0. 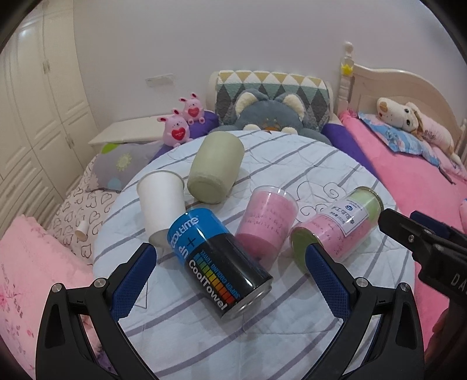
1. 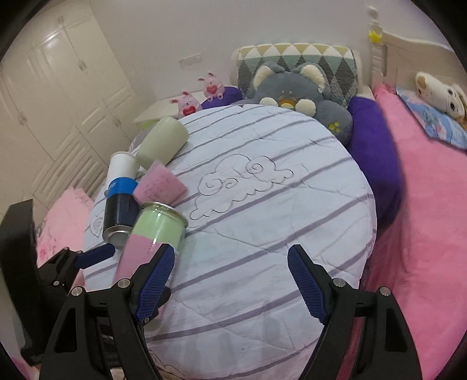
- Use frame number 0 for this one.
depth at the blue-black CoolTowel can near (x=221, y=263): 14.7 cm
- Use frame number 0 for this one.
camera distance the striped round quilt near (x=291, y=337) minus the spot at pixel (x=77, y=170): -118.1 cm
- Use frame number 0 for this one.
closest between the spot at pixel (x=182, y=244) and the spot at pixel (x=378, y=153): the spot at pixel (x=182, y=244)
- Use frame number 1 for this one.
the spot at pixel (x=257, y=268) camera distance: 18.3 cm
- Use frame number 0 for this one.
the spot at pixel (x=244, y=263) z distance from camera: 14.8 cm
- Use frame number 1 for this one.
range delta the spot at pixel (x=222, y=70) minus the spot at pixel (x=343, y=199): 86.6 cm
